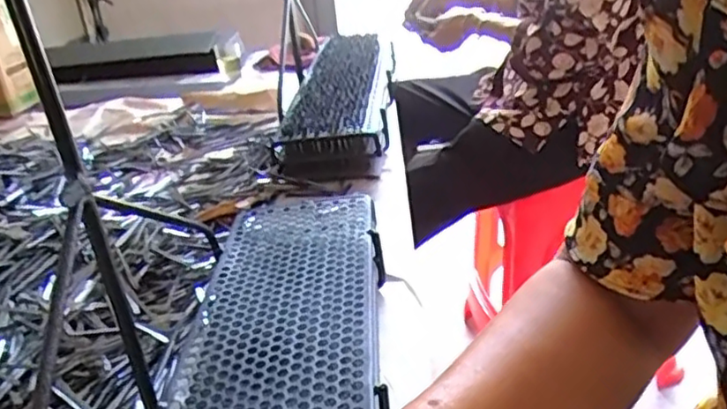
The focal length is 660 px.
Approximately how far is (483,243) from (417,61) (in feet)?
1.526

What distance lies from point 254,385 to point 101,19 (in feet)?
6.663

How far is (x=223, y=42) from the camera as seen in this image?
5.389 ft

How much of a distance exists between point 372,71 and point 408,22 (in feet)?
0.935

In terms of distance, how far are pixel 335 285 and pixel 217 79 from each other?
1063 mm

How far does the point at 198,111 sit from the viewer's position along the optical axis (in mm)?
1317

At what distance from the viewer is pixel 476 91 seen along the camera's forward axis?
4.662 ft

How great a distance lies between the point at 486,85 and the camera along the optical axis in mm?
1420

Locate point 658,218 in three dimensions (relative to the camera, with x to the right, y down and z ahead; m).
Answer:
(0.143, 0.007, 0.322)

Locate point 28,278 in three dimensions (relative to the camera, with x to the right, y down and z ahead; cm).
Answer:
(-35.4, 7.8, 70.2)

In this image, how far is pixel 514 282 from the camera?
1252mm

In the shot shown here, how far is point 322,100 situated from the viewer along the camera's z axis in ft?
3.335

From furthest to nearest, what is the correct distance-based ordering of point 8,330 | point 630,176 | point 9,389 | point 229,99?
1. point 229,99
2. point 8,330
3. point 9,389
4. point 630,176

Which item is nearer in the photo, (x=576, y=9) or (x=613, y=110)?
(x=576, y=9)

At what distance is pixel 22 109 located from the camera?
4.746 feet

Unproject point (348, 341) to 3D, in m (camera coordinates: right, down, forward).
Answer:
(-0.011, 0.100, 0.481)

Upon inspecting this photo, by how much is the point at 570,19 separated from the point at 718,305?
2.624ft

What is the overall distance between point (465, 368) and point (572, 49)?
82.0 centimetres

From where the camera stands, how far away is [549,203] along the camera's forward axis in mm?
1214

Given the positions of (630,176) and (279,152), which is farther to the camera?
(279,152)

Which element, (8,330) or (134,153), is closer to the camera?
(8,330)

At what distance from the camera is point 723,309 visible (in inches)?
11.51

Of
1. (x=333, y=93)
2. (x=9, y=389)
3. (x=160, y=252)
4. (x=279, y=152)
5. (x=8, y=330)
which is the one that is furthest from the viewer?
(x=333, y=93)
